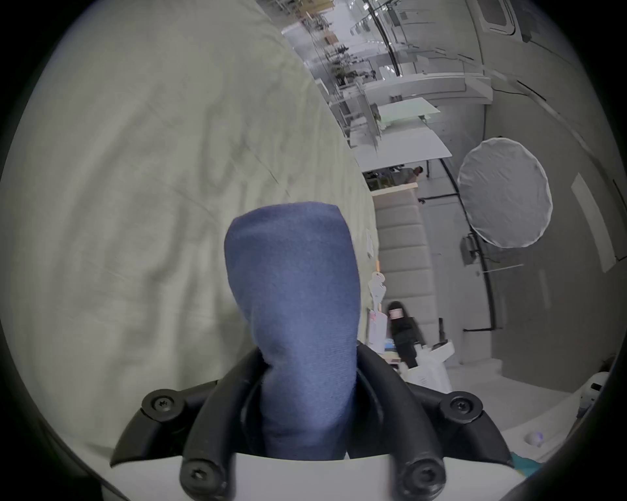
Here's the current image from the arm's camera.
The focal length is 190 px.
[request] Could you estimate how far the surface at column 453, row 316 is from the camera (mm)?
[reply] 5185 millimetres.
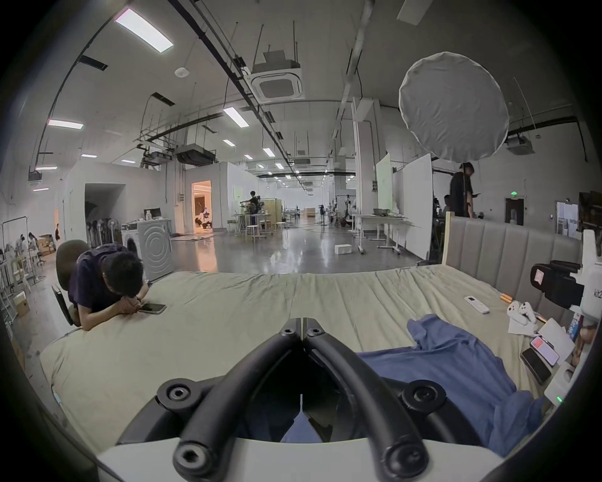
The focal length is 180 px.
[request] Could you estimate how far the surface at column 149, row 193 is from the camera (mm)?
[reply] 5228 millimetres.
